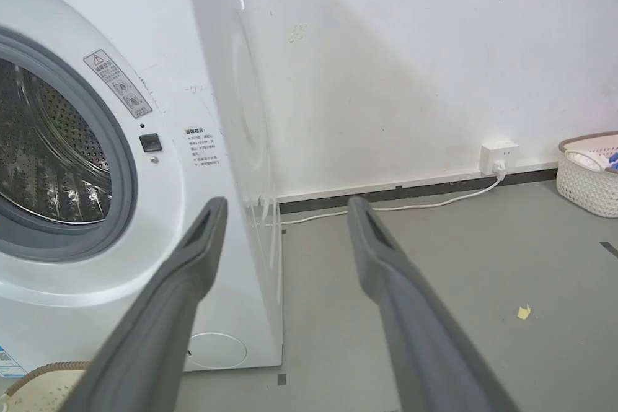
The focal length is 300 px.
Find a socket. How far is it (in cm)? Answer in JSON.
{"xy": [499, 150], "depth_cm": 87.9}
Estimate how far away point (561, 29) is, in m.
0.747
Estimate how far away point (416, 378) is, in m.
0.059
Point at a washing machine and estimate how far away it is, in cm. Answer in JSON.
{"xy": [72, 85], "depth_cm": 33.7}
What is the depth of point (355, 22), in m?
0.757
